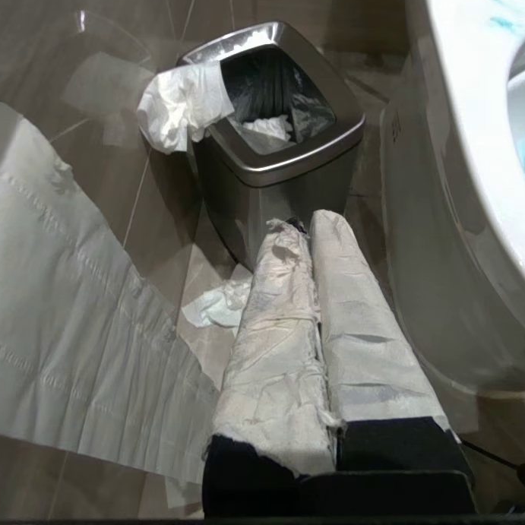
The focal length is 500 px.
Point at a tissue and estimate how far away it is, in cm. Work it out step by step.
Pixel: (186, 104)
Opposite edges: (138, 122), (227, 94)
Span in pixels = sqrt((227 - 138)**2 + (122 - 94)**2) = 93 px
True span ~ 10.4 cm
Distance = focal length * true span / span in pixels = 500 * 10.4 / 93 = 55.9 cm
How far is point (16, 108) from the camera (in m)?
0.32
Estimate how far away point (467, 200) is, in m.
0.41
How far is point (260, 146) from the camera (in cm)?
60.3
